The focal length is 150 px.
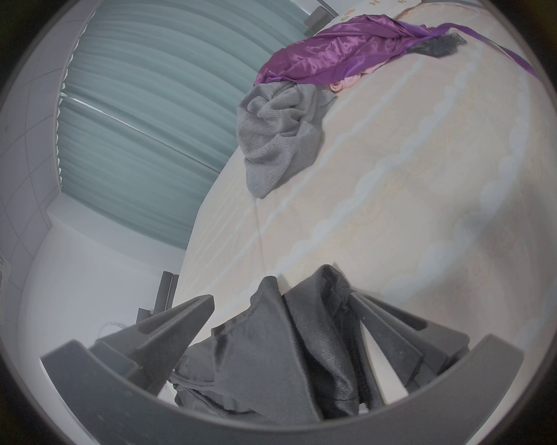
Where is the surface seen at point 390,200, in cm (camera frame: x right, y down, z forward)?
(8.3, -1.7, 9.4)

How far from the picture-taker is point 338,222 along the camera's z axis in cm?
12.5

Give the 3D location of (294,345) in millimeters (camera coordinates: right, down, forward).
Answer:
(13, 96, 97)

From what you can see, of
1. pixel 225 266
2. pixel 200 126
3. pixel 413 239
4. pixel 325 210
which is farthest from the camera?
pixel 200 126

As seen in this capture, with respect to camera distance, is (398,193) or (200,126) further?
(200,126)

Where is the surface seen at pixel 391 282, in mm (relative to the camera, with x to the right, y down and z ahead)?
(70, 37, 76)

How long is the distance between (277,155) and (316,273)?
0.521ft

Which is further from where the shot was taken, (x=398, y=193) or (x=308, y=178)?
(x=308, y=178)

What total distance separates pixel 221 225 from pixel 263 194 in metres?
0.219

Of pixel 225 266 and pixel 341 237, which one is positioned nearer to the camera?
pixel 341 237

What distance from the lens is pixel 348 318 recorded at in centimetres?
8.3

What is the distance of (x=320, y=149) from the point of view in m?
0.190

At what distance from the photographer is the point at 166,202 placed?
5.325ft

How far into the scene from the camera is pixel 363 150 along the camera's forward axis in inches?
5.13

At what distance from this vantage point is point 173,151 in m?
1.212

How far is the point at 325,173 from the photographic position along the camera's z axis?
164 mm

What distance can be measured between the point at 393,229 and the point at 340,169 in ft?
0.281

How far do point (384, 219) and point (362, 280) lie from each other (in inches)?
1.82

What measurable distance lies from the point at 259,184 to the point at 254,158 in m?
0.044

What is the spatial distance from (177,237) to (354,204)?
2.623 m

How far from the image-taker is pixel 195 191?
159.2 centimetres

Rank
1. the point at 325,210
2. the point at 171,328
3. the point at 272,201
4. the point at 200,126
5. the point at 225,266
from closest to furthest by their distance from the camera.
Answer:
1. the point at 171,328
2. the point at 325,210
3. the point at 272,201
4. the point at 225,266
5. the point at 200,126

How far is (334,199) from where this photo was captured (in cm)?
13.9
